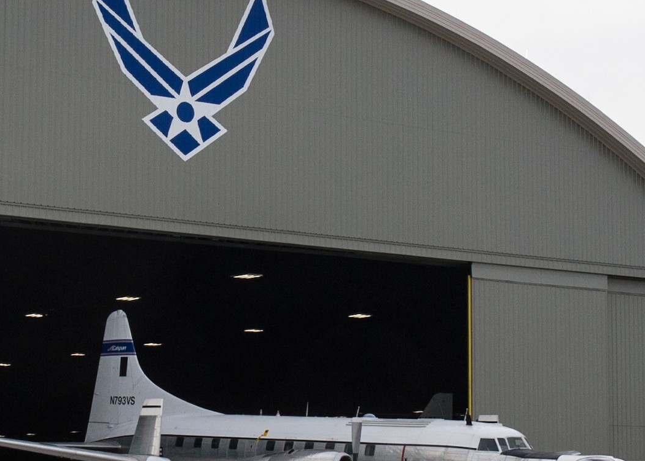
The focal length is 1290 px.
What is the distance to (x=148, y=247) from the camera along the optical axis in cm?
3659

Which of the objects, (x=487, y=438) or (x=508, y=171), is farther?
(x=508, y=171)

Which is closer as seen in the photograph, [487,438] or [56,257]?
[487,438]

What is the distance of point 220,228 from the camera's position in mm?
33987

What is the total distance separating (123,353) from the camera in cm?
3876

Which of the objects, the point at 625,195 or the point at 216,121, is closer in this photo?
the point at 216,121

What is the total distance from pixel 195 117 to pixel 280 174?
9.31ft

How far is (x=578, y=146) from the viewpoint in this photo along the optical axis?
40715 millimetres

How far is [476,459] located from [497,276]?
963 cm

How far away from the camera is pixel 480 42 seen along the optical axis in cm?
3890

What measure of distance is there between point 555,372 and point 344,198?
8.81m

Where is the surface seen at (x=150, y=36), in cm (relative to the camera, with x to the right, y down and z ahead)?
(-448, -503, 3362)

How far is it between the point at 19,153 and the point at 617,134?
62.6ft

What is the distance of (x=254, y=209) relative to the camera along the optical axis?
1361 inches

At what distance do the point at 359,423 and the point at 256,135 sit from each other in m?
8.52

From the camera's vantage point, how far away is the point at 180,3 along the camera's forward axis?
34247 millimetres

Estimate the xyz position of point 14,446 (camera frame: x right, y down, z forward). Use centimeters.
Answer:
(-693, 485, 2849)

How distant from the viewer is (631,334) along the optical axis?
4116 cm

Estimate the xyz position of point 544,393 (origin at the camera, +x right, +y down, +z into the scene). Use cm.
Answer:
(663, 488, 3873)

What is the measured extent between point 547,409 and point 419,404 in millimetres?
14324

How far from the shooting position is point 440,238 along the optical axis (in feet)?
123
